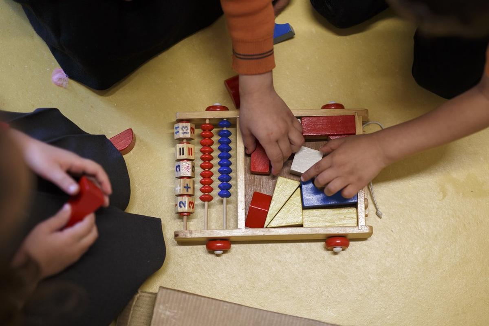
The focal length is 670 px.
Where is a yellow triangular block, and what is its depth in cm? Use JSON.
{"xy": [280, 196], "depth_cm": 85.0}
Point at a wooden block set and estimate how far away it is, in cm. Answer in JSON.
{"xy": [266, 189], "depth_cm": 87.0}
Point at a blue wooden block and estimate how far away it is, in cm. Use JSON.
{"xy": [321, 198], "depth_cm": 84.1}
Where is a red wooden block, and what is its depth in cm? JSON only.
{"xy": [328, 126], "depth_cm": 85.6}
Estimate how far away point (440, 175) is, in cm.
89.8
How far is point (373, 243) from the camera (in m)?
0.875
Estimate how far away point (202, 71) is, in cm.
94.6
